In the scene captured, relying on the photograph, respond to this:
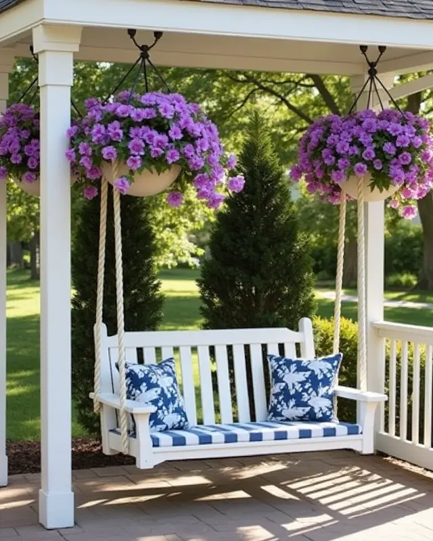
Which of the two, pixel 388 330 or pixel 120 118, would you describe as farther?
pixel 388 330

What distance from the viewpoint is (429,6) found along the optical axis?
5.32 metres

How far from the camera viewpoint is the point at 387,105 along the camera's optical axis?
250 inches

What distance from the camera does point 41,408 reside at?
475cm

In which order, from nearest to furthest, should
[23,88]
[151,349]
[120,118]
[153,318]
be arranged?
[120,118]
[151,349]
[153,318]
[23,88]

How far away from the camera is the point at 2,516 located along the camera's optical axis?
4.91 meters

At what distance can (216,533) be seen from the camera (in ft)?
15.2

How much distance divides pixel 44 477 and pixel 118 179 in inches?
58.7

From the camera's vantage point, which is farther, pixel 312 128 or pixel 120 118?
pixel 312 128

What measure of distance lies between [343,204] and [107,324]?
1782mm

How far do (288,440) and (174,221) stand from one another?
27.2ft

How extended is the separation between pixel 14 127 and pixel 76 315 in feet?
5.86

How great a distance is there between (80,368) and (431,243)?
49.8 ft

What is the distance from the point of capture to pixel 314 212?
23.7 metres

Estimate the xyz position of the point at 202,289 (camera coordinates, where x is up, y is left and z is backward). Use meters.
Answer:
(-0.13, 0.10, -6.95)

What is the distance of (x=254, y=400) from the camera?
575 centimetres

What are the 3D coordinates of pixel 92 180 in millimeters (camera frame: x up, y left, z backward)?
(459, 631, -4969)

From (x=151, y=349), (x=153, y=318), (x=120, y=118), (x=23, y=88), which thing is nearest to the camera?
(x=120, y=118)

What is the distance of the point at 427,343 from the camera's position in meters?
5.75

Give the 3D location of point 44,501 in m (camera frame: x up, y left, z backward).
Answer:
(-1.11, 0.82, -4.70)

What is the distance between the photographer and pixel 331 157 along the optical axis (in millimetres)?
5488

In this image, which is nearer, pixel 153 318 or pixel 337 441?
pixel 337 441

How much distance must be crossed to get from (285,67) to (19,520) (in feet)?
10.4
